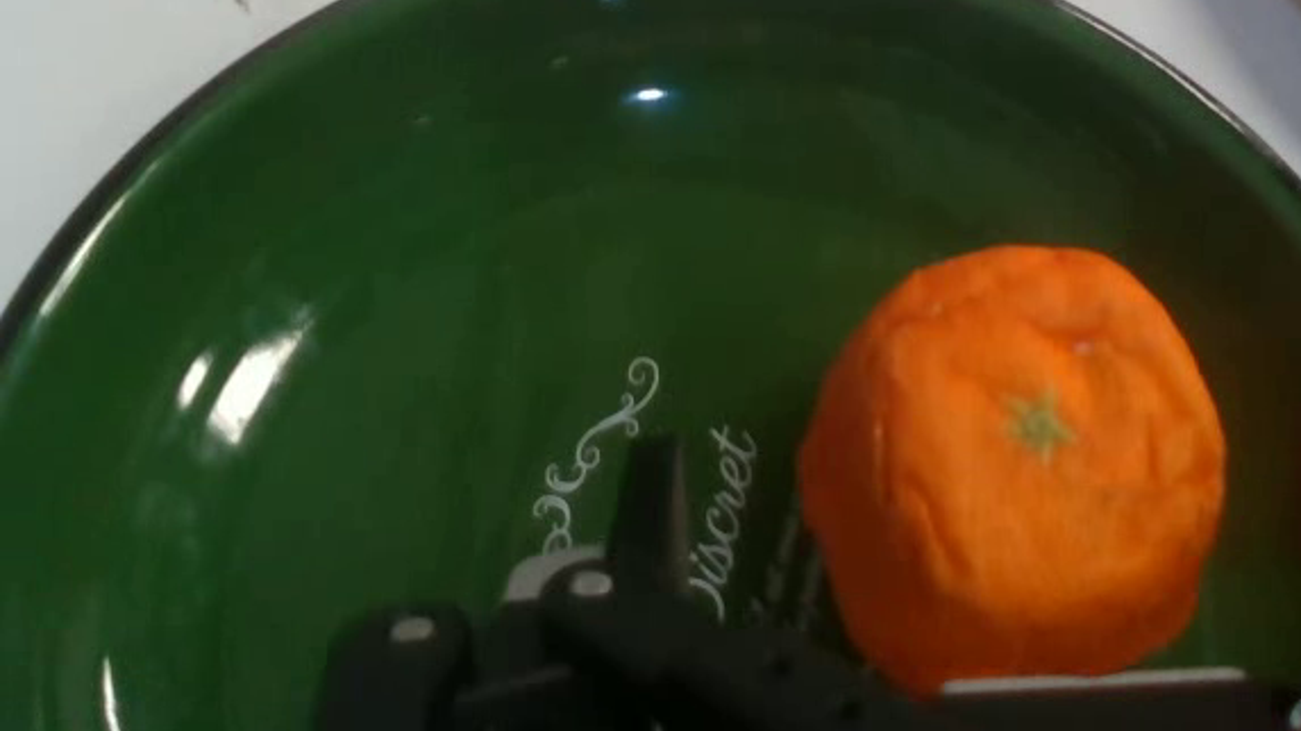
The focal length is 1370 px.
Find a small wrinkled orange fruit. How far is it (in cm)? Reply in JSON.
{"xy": [1013, 455], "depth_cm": 18.2}
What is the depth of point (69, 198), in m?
0.25
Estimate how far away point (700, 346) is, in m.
0.24
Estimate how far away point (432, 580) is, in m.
0.22
